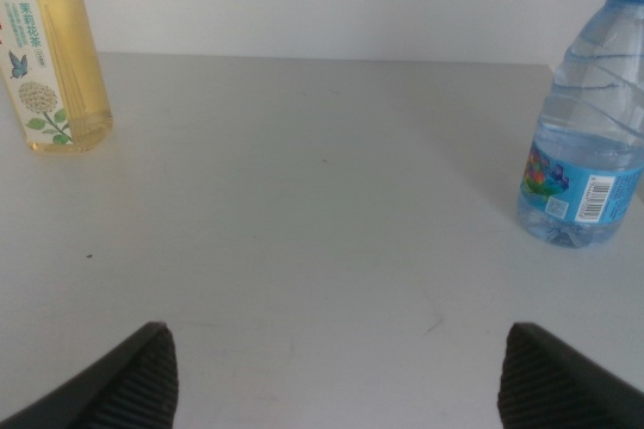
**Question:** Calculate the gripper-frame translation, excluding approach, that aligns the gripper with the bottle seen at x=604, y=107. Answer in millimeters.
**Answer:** right: 149 mm; up: 23 mm

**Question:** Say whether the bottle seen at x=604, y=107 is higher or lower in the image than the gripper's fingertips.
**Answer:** higher

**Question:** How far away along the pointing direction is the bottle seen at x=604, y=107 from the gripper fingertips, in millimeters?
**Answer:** roughly 194 mm

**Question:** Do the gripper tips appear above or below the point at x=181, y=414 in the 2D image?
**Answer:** above

